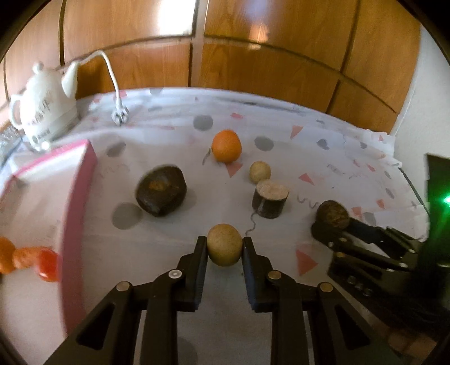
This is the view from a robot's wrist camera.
The distance from the camera to the dark brown fruit at 161,190 comes out to 138 mm.
The camera is separated from the orange fruit at 227,148 by 194 mm.
A gripper closing on the orange fruit at 227,148 needs an opening of about 35 mm.
